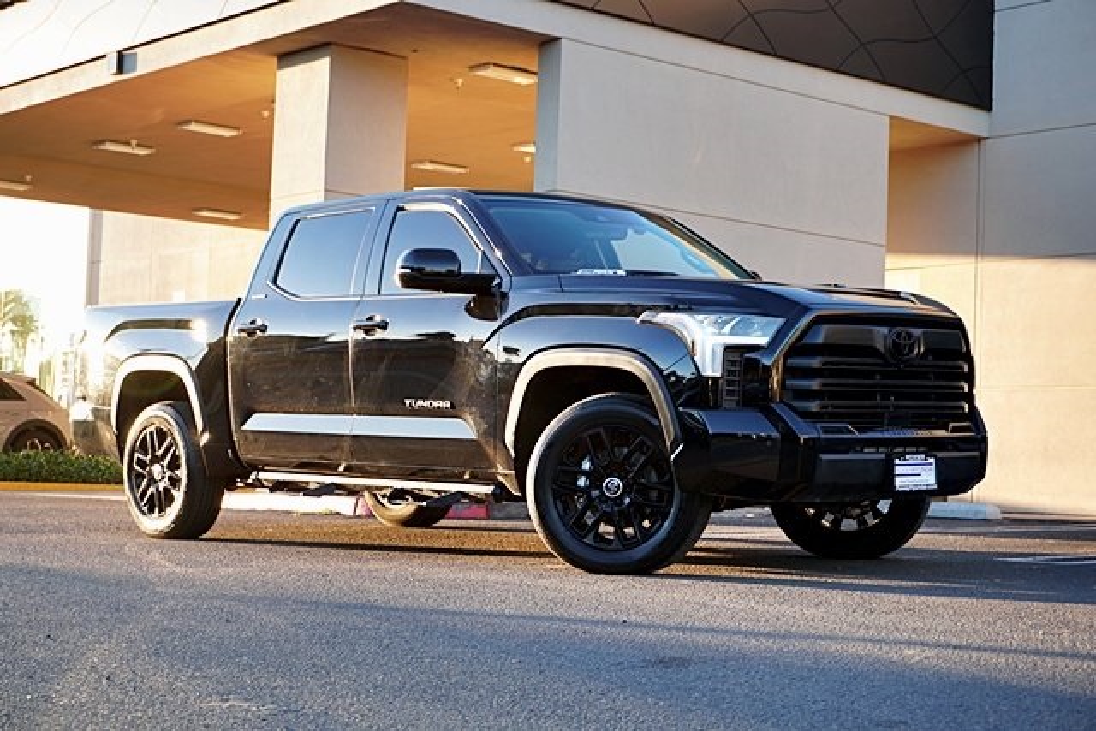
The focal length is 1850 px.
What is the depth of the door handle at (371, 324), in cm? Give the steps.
Opposite edges: (353, 329), (388, 321)
Real size ~ 18.9 cm
Apparent size = sqrt((388 - 353)**2 + (329 - 321)**2) = 36 px
Depth = focal length * real size / apparent size = 1850 * 18.9 / 36 = 971.2 cm
